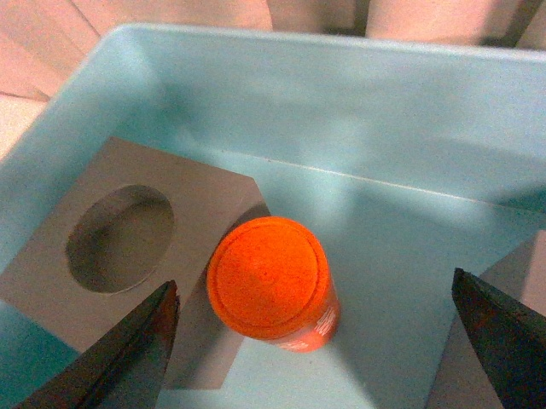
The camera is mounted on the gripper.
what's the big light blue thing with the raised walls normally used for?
holding or storing things
What distance is pixel (6, 328) from the camera at? Use a full sentence.
As far as I can tell, pixel (6, 328) is 6.6 in from the camera.
Which has the lower depth value, the orange cylinder at pixel (271, 285) or pixel (520, 325)? Use a full sentence.
Between the orange cylinder at pixel (271, 285) and pixel (520, 325), the one that comes first in depth is pixel (520, 325).
Identify the one closer to the camera: pixel (260, 328) or pixel (340, 380). Use a full sentence.
Weighing pixel (260, 328) against pixel (340, 380) for camera distance, the nearer is pixel (260, 328).
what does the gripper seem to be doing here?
it looks like it's about to pick up the orange piece, maybe to put it in the hole in the grey block.
What's the distance to the spot at pixel (119, 247) from the camera position? Use a full sentence.
The estimated depth of the spot at pixel (119, 247) from the camera is 6.2 in.
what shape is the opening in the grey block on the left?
round
